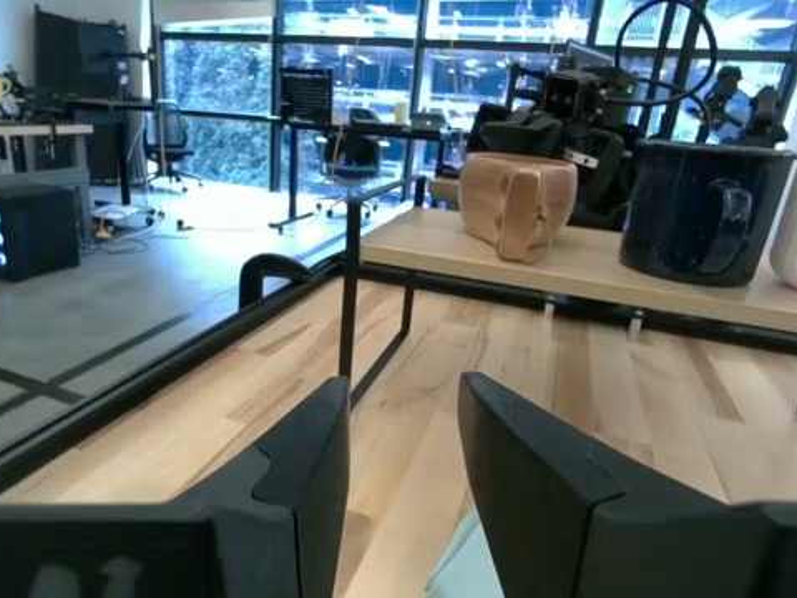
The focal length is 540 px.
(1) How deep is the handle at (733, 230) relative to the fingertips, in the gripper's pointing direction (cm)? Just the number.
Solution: 22.2
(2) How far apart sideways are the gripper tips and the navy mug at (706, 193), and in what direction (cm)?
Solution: right 21.6
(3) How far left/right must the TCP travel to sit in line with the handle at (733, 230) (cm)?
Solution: right 21.9
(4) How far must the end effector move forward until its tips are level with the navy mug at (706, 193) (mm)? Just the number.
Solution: 250
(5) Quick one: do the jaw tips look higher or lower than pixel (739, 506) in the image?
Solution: higher
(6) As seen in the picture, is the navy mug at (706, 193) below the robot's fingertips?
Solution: no
